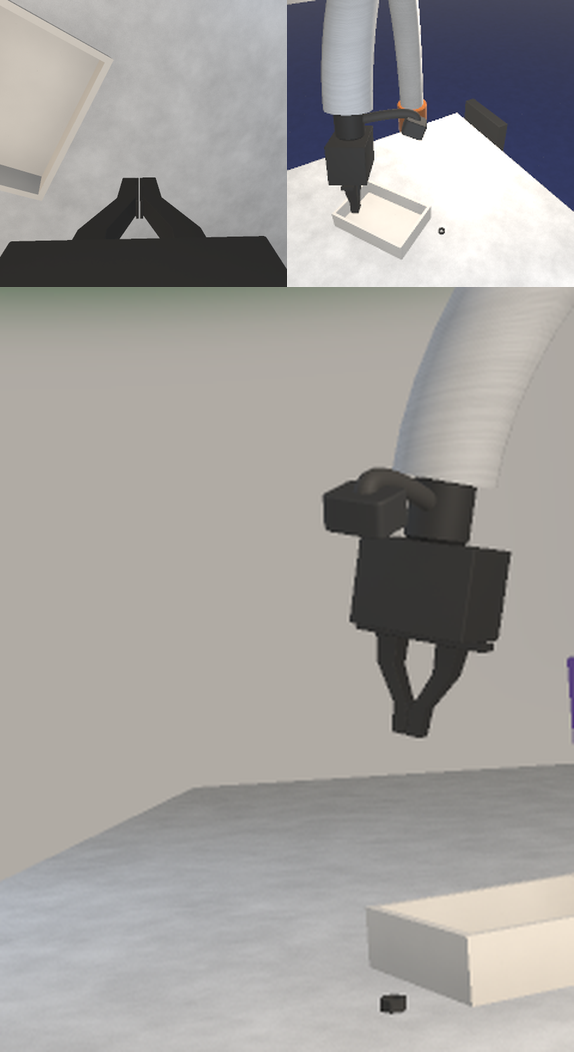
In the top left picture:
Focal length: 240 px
Quick check: how far is the point at (177, 172) from the tray located at (19, 94)?
[A] 22.0 cm
[B] 14.4 cm
Answer: A
Give me the depth of the tray located at (19, 94).
[A] 24.3 cm
[B] 44.6 cm
Answer: A
is the point at (197, 203) more distant from the lens than the point at (111, 47)
[A] Yes
[B] No
Answer: A
Please verify whether the lens is less than 50 cm from the point at (129, 136).
[A] Yes
[B] No
Answer: A
Estimate how far from the lens the point at (177, 172) is.
[A] 34.4 cm
[B] 24.5 cm
[C] 17.5 cm
[D] 12.5 cm
Answer: A
Now determine: the point at (257, 48) or the point at (225, 136), which is farther from the camera?
[A] the point at (257, 48)
[B] the point at (225, 136)
Answer: B
